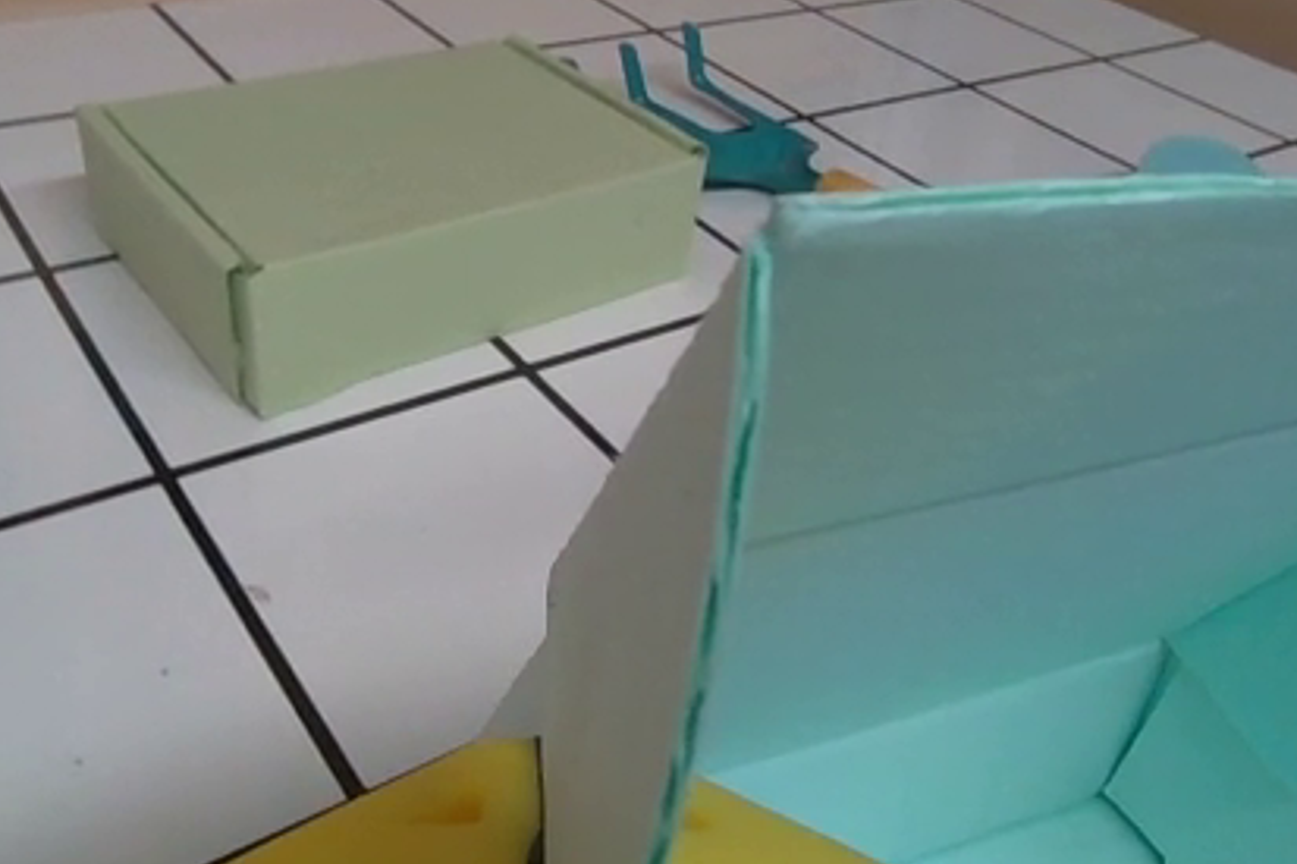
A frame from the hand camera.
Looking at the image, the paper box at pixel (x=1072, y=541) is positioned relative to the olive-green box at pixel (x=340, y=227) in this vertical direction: down.
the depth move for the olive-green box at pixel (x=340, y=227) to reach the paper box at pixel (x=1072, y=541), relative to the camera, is closer
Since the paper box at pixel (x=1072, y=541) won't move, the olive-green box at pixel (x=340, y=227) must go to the right in the image to meet it.
